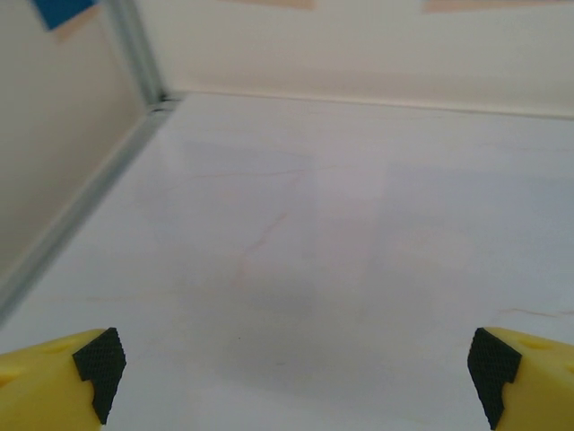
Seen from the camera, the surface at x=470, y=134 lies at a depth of 43.3 centimetres.
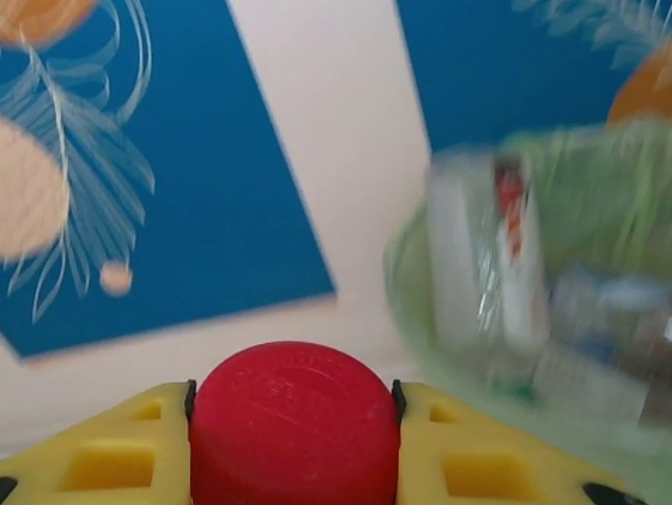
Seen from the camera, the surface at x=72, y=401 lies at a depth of 70.4 centimetres.
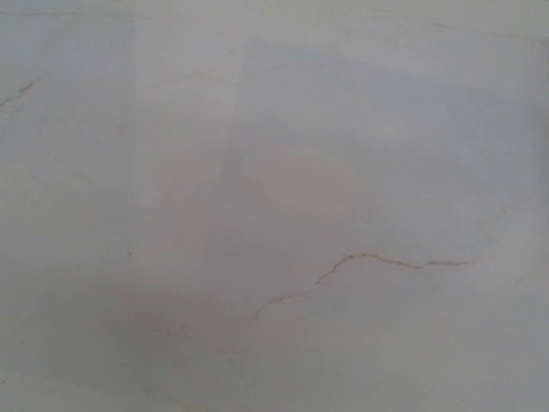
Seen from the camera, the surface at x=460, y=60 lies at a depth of 39.9 centimetres.
